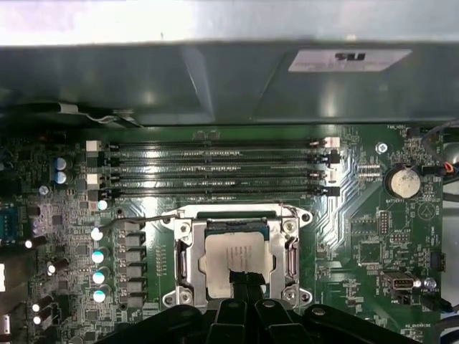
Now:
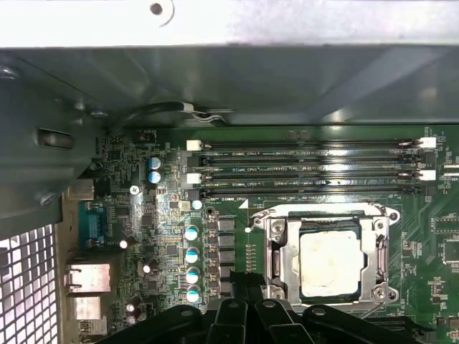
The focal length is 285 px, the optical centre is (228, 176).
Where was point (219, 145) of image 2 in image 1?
[126, 146]
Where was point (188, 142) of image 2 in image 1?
[87, 142]
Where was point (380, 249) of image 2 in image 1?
[289, 250]
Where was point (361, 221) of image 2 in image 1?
[269, 222]
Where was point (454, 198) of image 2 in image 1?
[369, 199]
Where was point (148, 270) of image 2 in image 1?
[52, 269]
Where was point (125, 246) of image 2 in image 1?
[30, 245]
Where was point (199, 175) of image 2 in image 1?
[98, 175]
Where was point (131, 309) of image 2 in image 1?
[37, 308]
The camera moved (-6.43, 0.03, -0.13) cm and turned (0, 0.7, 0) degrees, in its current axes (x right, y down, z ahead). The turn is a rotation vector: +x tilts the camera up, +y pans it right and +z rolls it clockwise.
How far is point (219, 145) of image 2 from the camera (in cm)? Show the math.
Match in image 1: (126, 146)
Lens distortion: small
Corrected for the turn = (126, 146) rotated by (0, -0.7, 0) degrees = (122, 146)
Disparity in x = 122 - 219 = -97 px
Pixels from centre = 122 - 228 = -106 px
Depth = (focal length × move right - pixels from centre × move ahead) / disparity = (285 × (-6.43) - (-106) × (-0.13)) / (-97) = (-1832.55 - 13.78) / (-97) = -1846.33 / (-97) = 19.0 cm
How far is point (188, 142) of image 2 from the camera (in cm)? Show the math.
Match in image 1: (87, 142)
Lens distortion: small
Corrected for the turn = (87, 142) rotated by (0, -0.7, 0) degrees = (83, 142)
Disparity in x = 83 - 188 = -105 px
Pixels from centre = 83 - 228 = -145 px
Depth = (focal length × move right - pixels from centre × move ahead) / disparity = (285 × (-6.43) - (-145) × (-0.13)) / (-105) = (-1832.55 - 18.85) / (-105) = -1851.4 / (-105) = 17.6 cm
